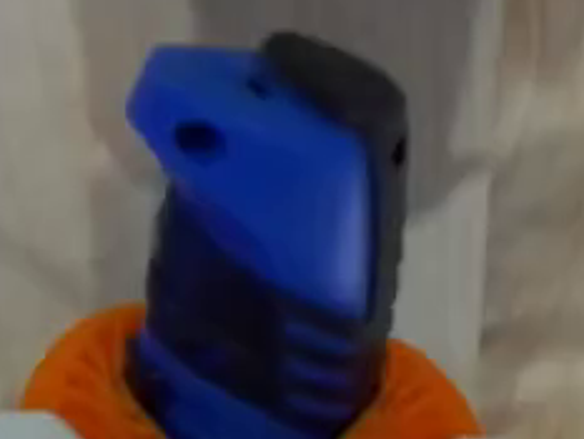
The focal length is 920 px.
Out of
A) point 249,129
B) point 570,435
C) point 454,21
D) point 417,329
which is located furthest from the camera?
point 570,435

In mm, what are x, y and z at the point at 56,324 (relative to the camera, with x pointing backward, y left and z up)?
(-244, 64, -29)

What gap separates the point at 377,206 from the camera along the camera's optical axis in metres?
0.164

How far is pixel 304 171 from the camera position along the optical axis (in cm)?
15.6

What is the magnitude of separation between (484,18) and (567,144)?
39mm

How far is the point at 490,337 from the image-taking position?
0.829 feet

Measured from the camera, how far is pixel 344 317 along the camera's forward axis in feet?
0.544

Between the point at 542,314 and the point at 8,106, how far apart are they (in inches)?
5.79

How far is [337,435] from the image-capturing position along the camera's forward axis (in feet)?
0.540

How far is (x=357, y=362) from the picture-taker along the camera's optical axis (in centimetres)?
16.6

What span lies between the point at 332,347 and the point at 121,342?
4.2cm

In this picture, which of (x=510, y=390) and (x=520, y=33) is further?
(x=510, y=390)

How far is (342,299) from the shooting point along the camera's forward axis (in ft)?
0.544

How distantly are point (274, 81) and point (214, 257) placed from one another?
0.032 meters

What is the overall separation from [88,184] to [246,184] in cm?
7.6

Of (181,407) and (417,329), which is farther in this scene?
(417,329)

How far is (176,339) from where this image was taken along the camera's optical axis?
0.167 m

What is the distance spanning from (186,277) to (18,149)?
0.073 m

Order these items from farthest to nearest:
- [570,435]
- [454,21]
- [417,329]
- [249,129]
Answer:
1. [570,435]
2. [417,329]
3. [454,21]
4. [249,129]

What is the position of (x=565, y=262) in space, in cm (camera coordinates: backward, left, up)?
(-24.0, -7.0, -1.1)

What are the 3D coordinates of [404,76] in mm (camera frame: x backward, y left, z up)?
(-210, -25, 32)

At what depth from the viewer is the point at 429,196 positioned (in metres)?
0.228

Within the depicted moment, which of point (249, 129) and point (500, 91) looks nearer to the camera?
point (249, 129)
